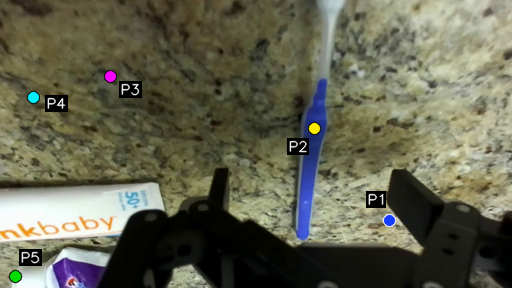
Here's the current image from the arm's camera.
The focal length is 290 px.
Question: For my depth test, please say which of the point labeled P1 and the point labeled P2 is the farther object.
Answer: the point labeled P1

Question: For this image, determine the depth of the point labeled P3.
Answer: 13.7 cm

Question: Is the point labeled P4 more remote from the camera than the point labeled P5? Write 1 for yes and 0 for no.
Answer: 0

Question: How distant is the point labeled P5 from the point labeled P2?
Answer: 25.6 cm

